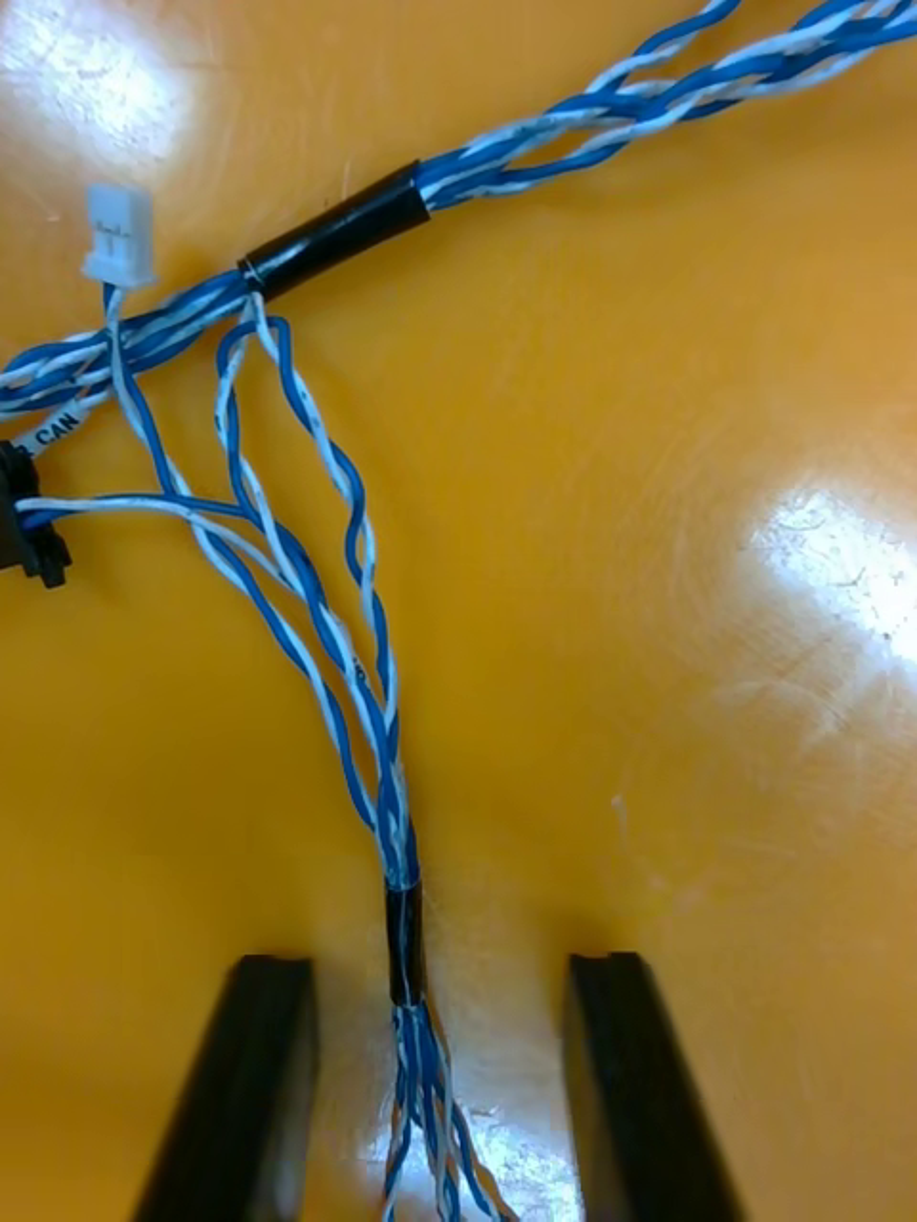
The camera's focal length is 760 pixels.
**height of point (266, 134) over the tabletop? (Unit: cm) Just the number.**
0

